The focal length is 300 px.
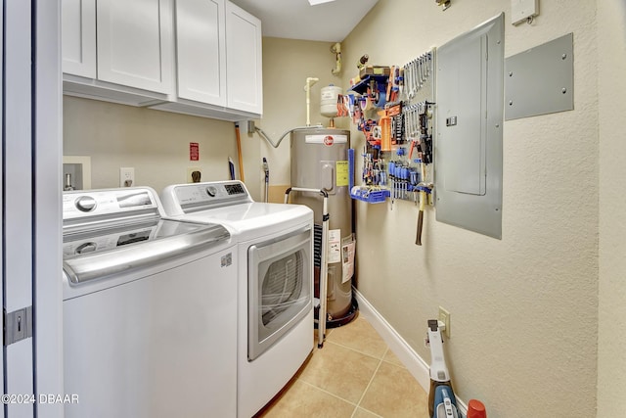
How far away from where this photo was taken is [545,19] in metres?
1.02

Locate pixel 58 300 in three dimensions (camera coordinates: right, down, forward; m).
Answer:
(-0.59, 0.21, 0.70)

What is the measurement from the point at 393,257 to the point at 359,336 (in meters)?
0.70

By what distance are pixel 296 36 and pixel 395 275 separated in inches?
86.1

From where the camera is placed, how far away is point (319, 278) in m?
2.37

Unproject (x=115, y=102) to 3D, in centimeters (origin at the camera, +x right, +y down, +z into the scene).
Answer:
(-113, -61, 173)

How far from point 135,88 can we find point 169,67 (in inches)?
9.5

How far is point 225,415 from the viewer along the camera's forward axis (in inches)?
51.2

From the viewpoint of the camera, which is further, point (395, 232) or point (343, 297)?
point (343, 297)

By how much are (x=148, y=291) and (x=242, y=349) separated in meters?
0.58

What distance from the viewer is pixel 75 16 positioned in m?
1.28

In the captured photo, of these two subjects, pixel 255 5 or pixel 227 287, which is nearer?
pixel 227 287

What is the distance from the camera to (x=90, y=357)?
0.85m

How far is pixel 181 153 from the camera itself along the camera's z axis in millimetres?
2107

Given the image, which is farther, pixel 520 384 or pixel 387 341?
pixel 387 341

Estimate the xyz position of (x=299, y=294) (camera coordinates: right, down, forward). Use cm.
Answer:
(-8, 52, 185)

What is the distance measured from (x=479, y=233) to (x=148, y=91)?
5.76 ft

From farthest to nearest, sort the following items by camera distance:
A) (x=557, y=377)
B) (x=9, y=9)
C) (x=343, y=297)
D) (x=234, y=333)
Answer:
1. (x=343, y=297)
2. (x=234, y=333)
3. (x=557, y=377)
4. (x=9, y=9)

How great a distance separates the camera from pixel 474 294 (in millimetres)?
1373

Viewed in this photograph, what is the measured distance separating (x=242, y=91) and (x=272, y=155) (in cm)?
74

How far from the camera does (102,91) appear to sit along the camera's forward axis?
152 centimetres

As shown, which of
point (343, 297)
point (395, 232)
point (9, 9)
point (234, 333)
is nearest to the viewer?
point (9, 9)

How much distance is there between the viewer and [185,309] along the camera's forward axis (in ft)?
3.61
